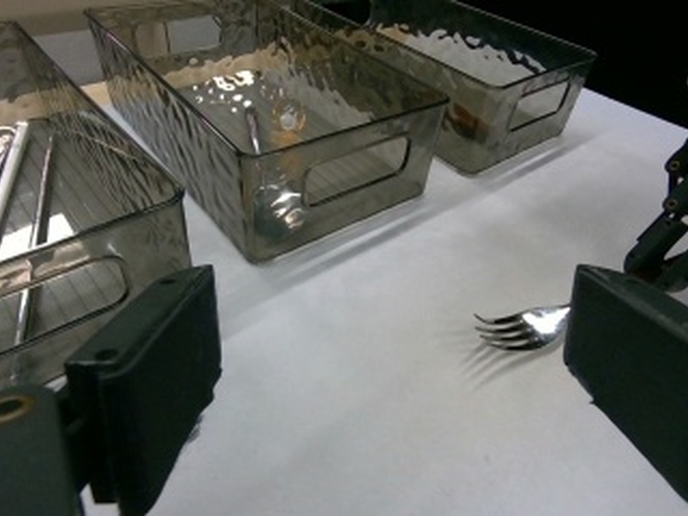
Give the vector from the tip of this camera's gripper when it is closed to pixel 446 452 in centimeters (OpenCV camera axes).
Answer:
(3.3, 8.0, 9.5)

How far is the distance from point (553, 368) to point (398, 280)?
0.099 m

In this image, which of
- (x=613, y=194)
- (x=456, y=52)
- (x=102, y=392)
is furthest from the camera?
(x=456, y=52)

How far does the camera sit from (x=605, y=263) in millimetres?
314

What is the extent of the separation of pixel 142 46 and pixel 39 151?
0.438 ft

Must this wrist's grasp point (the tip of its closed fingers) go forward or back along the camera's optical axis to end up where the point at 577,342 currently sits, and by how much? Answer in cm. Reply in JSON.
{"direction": "back", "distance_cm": 2.4}

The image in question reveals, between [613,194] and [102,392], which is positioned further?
[613,194]

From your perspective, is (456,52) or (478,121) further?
(456,52)

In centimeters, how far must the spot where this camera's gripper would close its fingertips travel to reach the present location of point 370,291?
16.5

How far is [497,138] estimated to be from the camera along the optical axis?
0.368 meters

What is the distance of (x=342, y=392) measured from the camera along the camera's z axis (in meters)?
0.227

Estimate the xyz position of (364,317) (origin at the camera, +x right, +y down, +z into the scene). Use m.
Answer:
(0.012, 0.033, 0.262)

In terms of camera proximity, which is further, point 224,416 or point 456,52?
point 456,52

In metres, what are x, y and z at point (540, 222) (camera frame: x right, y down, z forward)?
(0.146, -0.026, 0.342)

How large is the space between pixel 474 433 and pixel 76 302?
0.214 meters

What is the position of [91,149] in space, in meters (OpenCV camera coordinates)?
(-0.164, -0.071, 0.306)

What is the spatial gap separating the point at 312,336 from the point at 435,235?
0.121 meters

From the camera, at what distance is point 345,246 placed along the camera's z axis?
305mm

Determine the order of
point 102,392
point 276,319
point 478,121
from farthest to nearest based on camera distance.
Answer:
point 478,121 > point 276,319 > point 102,392

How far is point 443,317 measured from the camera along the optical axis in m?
0.267

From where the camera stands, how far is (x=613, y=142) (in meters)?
0.451

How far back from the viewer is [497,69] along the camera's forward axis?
481mm

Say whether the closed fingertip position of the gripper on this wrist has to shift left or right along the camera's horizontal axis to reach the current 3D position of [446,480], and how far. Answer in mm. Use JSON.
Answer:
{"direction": "right", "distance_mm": 31}

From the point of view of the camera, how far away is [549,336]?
26.0 cm

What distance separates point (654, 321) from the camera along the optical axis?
71mm

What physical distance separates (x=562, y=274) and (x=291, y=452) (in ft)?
0.679

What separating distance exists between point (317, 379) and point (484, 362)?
89mm
